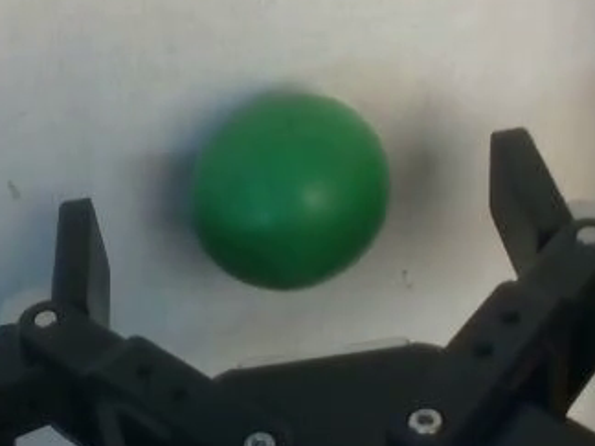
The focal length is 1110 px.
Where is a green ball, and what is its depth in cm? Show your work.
Position in the image: (291, 188)
Opposite edges: (188, 189), (388, 189)
Span in pixels = 388 - 188 = 200 px
Actual span ≈ 4.3 cm
Depth = focal length × actual span / span in pixels = 1110 × 4.3 / 200 = 23.9 cm
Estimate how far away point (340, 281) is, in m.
0.291
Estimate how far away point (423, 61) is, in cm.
25.3
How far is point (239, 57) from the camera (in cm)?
24.9
